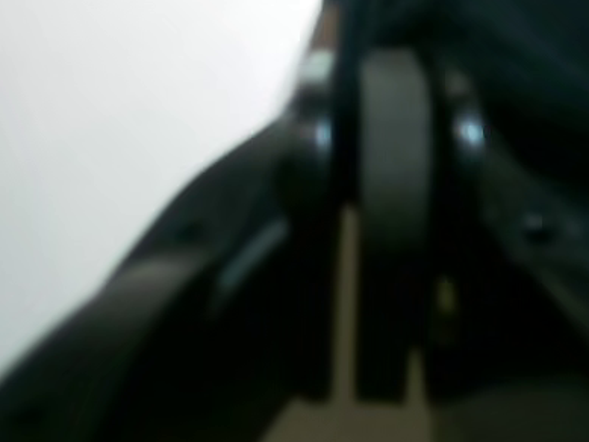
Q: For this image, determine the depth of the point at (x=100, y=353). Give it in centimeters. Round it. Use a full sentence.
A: From where the picture was taken, the point at (x=100, y=353) is about 7 centimeters away.
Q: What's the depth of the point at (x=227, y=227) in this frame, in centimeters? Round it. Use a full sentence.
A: The camera is separated from the point at (x=227, y=227) by 9 centimeters.
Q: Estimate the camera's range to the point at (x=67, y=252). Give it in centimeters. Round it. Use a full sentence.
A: Looking through the camera, the point at (x=67, y=252) is about 19 centimeters away.
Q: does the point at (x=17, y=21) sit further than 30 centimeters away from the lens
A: No.
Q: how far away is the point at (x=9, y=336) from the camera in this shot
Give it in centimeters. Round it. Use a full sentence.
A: Seen from the camera, the point at (x=9, y=336) lies at a depth of 19 centimeters.
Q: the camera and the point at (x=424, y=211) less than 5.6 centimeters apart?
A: No.
